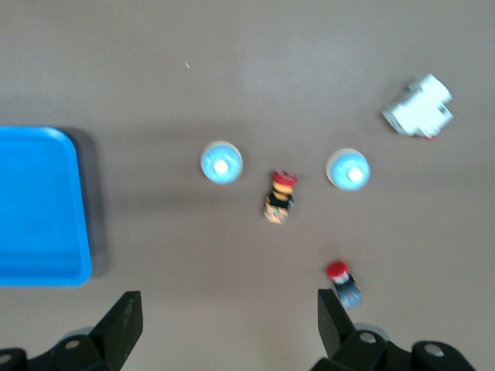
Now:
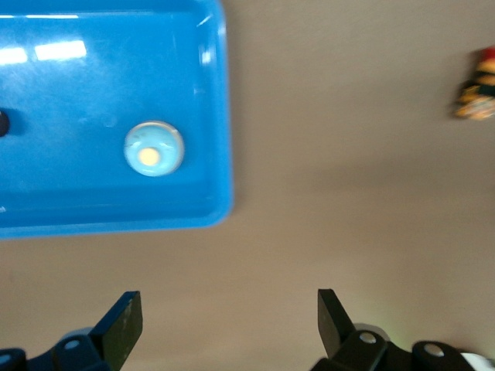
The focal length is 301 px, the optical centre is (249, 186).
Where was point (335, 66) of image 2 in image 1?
[167, 178]
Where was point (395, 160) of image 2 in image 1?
[224, 244]
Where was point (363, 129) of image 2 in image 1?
[195, 221]
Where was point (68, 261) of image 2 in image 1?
out of view
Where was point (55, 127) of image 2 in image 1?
out of view
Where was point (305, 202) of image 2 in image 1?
[156, 271]
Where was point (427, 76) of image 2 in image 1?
[239, 187]
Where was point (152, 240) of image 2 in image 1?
[42, 291]
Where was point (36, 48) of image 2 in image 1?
out of view
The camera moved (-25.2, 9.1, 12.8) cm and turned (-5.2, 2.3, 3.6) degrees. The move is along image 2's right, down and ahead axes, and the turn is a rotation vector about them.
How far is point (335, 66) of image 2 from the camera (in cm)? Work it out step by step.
Match in image 1: (167, 178)
Lens distortion: small
Without the rotation = (167, 178) rotated by (5.2, -2.3, -3.6) degrees = (152, 156)
Shift in x = 152 − 335 = -183 px
Pixels from centre = 152 − 249 = -97 px
Depth = (focal length × move right − pixels from centre × move ahead) / shift = (301 × (-25.2) − (-97) × 12.8) / (-183) = (-7585.2 − (-1241.6)) / (-183) = -6343.6 / (-183) = 34.7 cm
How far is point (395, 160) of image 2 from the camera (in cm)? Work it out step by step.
Match in image 1: (224, 244)
Lens distortion: small
Without the rotation = (224, 244) rotated by (5.2, -2.3, -3.6) degrees = (215, 218)
Shift in x = 215 − 395 = -180 px
Pixels from centre = 215 − 249 = -34 px
Depth = (focal length × move right − pixels from centre × move ahead) / shift = (301 × (-25.2) − (-34) × 12.8) / (-180) = (-7585.2 − (-435.2)) / (-180) = -7150 / (-180) = 39.7 cm
